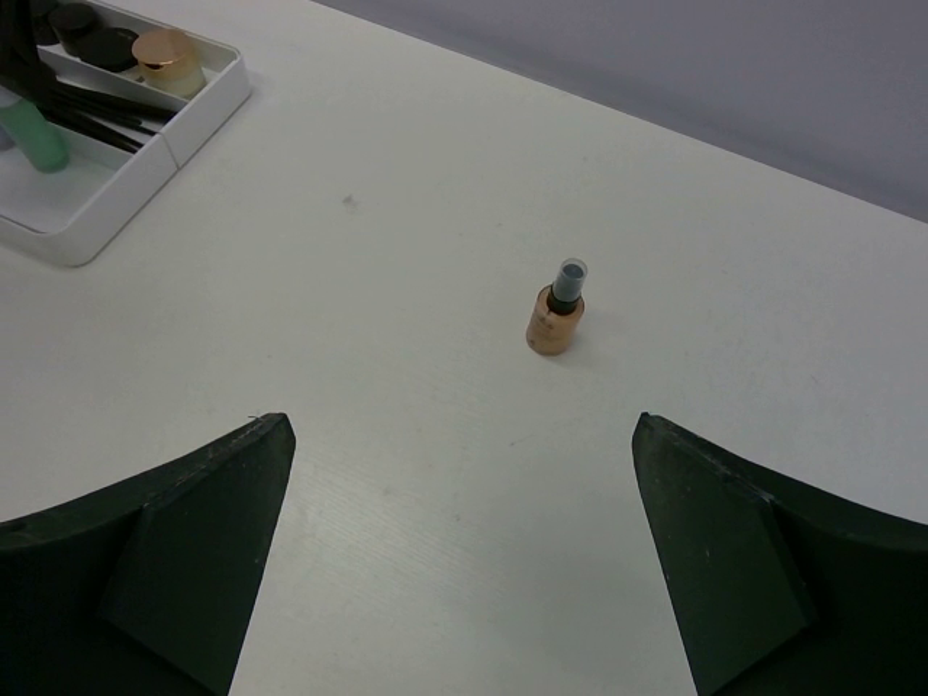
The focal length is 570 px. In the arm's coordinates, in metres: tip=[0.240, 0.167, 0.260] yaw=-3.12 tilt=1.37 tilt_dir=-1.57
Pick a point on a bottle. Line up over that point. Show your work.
Bottle: at (558, 305)
Going straight down, the gripper lands at: (436, 573)
Offset right in the picture ~ 0.084 m
Offset up in the picture ~ 0.175 m
Picture right, in the arm's axes = (cos(yaw), sin(yaw)) = (cos(-3.12), sin(-3.12)) = (-1.000, -0.022)
Picture up, in the arm's axes = (-sin(yaw), cos(yaw)) = (0.022, -1.000)
Move = offset right * picture right + offset up * picture up = 0.084 * (-1.000, -0.022) + 0.175 * (0.022, -1.000) = (-0.080, -0.177) m
New position = tip + move = (0.240, 0.167) + (-0.080, -0.177) = (0.160, -0.010) m
Length of the move = sqrt((-0.080)**2 + (-0.177)**2) = 0.194 m
Lined up before the move (within 0.02 m)? 0.194 >= 0.02, so no
